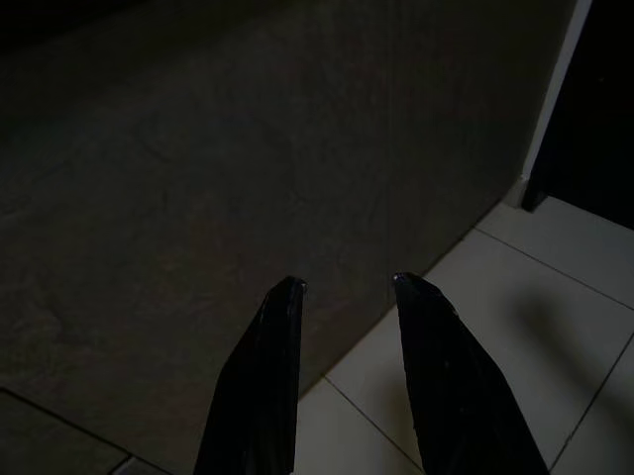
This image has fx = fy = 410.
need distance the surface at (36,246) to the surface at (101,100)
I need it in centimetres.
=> 12.2
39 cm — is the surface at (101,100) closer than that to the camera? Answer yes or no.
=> Yes.
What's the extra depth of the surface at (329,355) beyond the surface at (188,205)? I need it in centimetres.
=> 42.7
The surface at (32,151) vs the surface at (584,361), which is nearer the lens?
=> surface at (32,151)
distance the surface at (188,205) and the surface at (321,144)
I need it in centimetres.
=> 17.4
